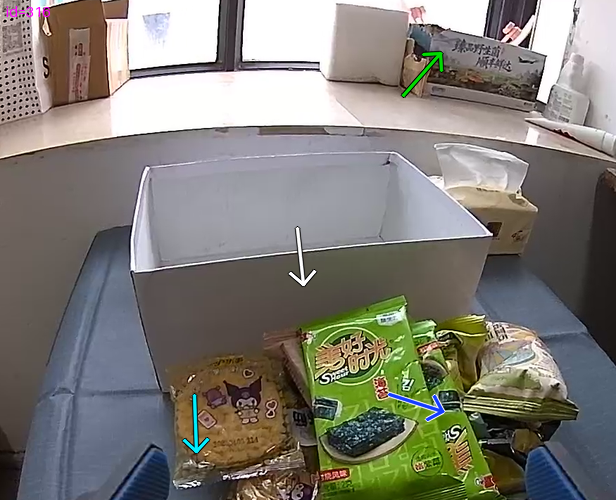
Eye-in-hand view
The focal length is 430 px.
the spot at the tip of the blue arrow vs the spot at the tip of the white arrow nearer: spot at the tip of the blue arrow
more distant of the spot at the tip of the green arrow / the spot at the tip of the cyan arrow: spot at the tip of the green arrow
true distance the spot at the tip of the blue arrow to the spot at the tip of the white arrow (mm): 133
